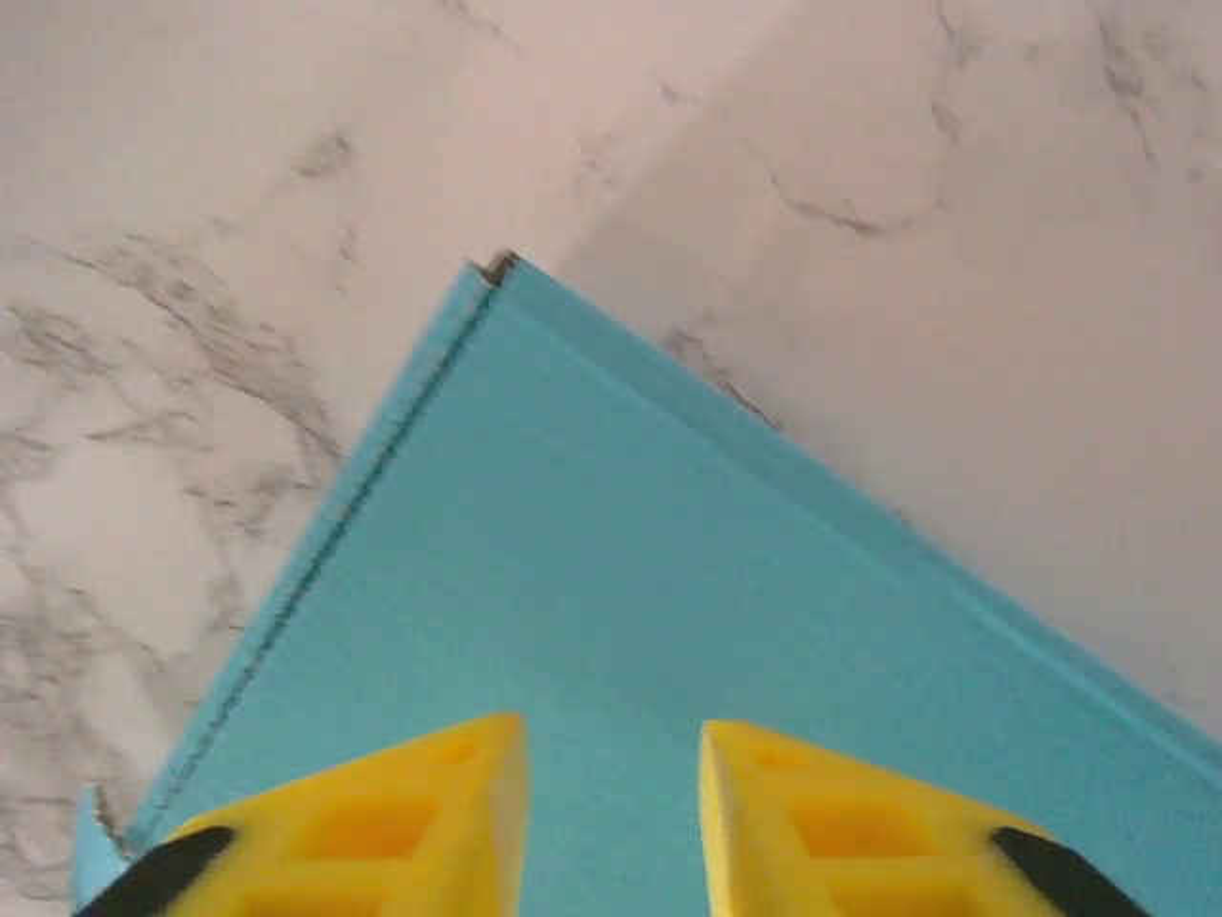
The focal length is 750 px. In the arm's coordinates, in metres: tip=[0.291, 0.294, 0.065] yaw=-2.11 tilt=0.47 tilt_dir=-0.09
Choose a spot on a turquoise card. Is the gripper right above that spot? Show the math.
Turquoise card: at (562, 535)
Where the gripper would land: (649, 693)
Gap right in the picture ≈ -0.015 m
Gap up in the picture ≈ 0.025 m
Picture right, in the arm's axes = (cos(yaw), sin(yaw)) = (cos(-2.11), sin(-2.11)) = (-0.513, -0.858)
Picture up, in the arm's axes = (-sin(yaw), cos(yaw)) = (0.858, -0.513)
Move = gap right × picture right + gap up × picture up = -0.015 × (-0.513, -0.858) + 0.025 × (0.858, -0.513) = (0.029, 0.000) m
Goal = tip + move = (0.291, 0.294) + (0.029, 0.000) = (0.320, 0.294) m
Length of the move = √(0.029² + 0.000²) = 0.029 m
Lined up (within 0.02 m)? 0.029 ≥ 0.02, so no
